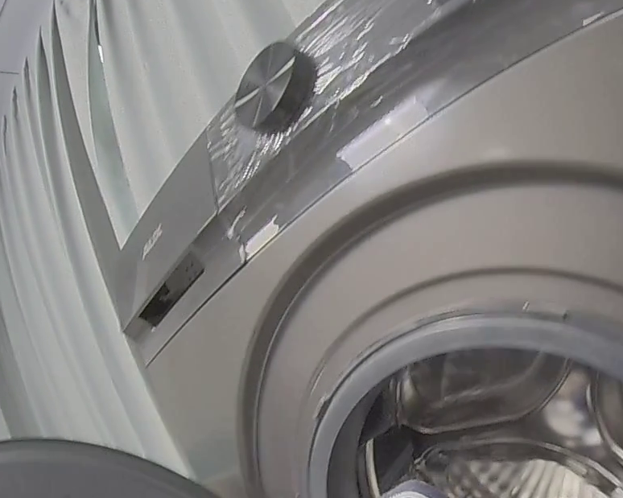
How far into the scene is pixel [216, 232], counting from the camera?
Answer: About 0.320 m
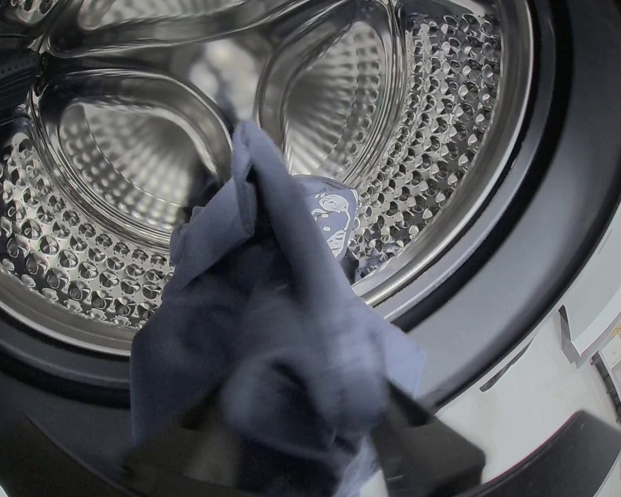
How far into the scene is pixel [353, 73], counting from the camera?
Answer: About 0.238 m
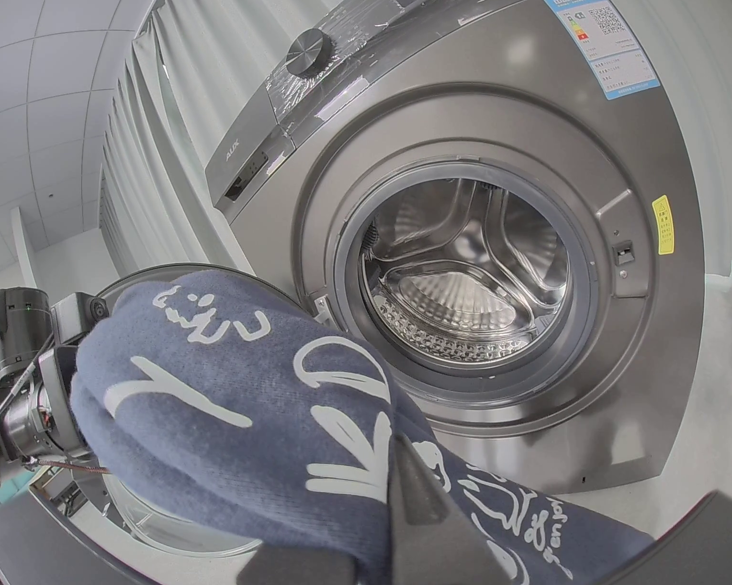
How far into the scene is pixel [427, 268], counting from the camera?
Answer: About 0.587 m
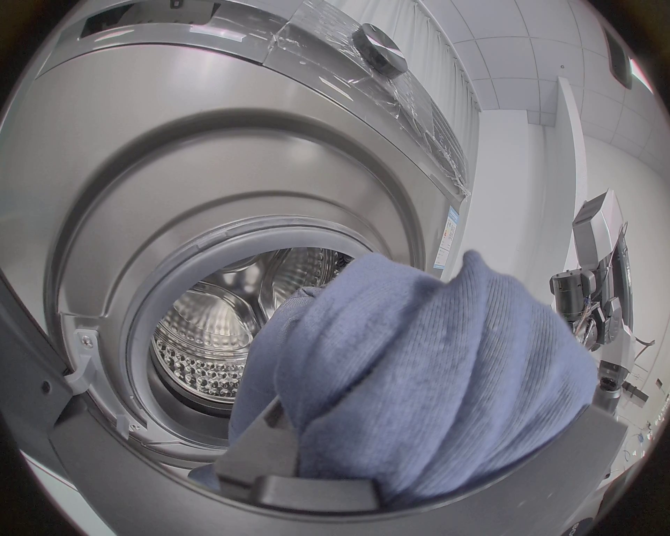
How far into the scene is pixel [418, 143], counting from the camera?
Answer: About 0.164 m
